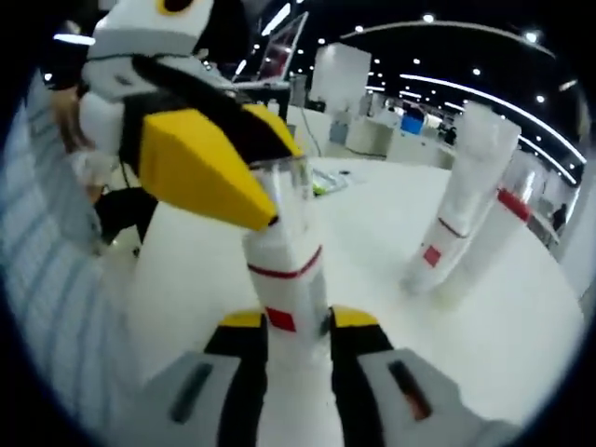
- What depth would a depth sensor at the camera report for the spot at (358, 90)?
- Roughly 135.2 inches.
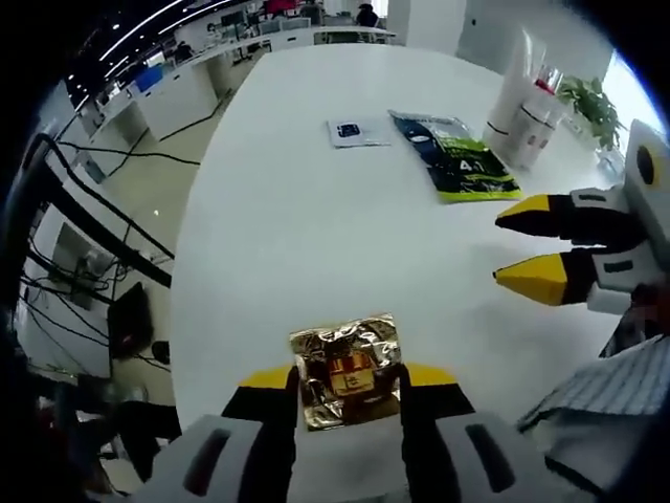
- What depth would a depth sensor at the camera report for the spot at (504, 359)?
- Roughly 4.6 inches.
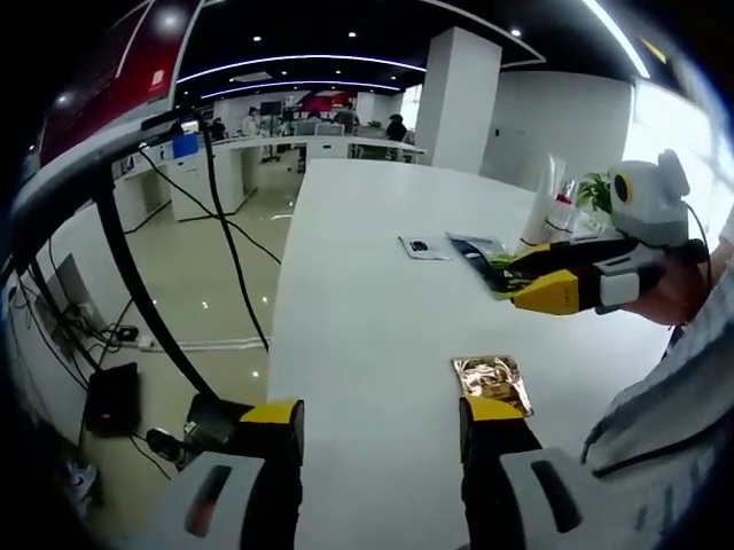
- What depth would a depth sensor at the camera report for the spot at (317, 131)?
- Roughly 114.6 inches.
